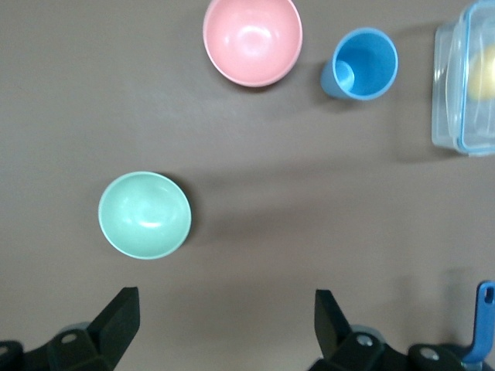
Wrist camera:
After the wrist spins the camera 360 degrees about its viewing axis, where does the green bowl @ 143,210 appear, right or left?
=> left
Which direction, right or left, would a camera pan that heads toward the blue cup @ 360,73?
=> right
